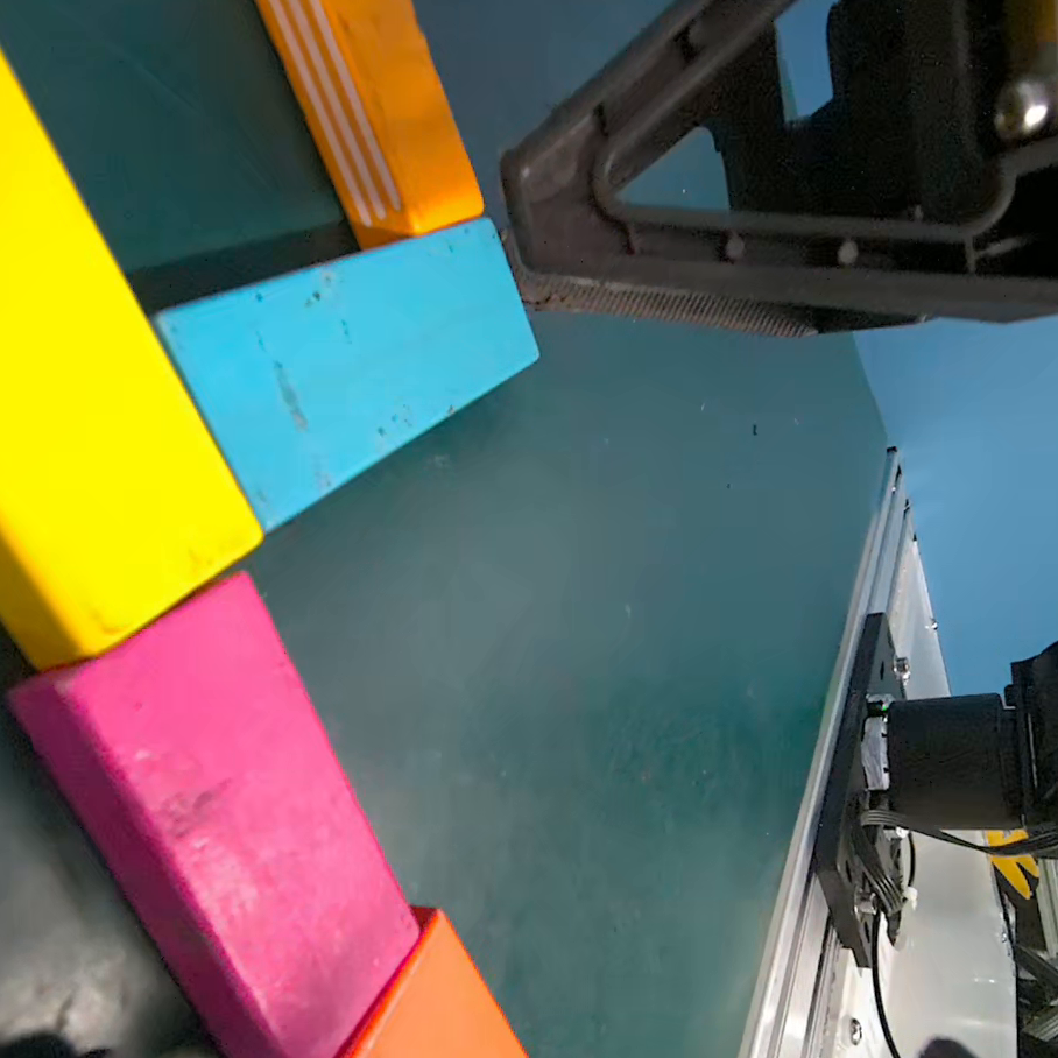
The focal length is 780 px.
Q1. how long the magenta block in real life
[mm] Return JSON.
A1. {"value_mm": 59}

